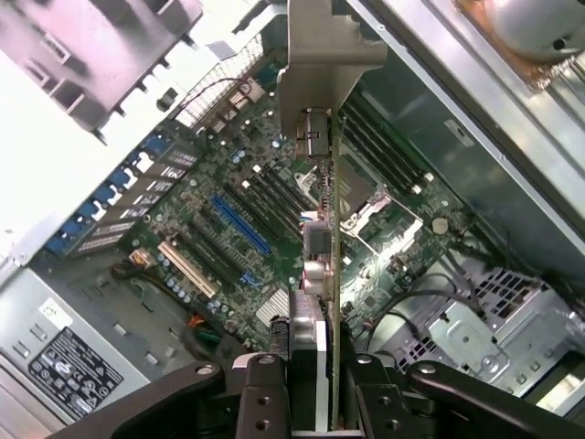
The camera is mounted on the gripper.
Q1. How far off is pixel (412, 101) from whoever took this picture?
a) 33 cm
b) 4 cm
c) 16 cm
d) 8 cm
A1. a) 33 cm

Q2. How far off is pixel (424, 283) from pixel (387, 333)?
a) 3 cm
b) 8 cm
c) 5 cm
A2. b) 8 cm

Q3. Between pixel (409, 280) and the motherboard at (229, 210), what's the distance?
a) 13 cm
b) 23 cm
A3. b) 23 cm

